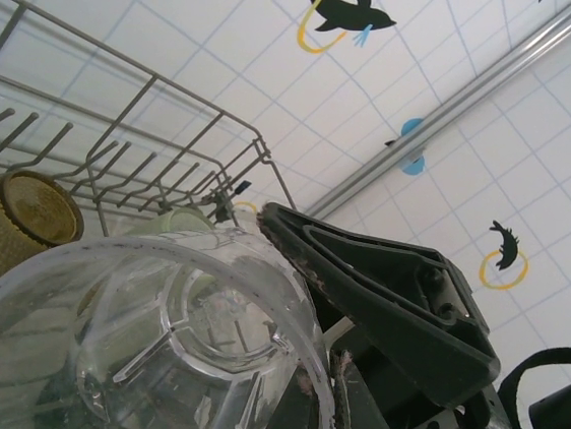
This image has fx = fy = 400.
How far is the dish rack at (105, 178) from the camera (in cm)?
44.7
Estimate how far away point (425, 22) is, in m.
0.54
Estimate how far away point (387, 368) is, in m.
0.16
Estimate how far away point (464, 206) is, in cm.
71.6
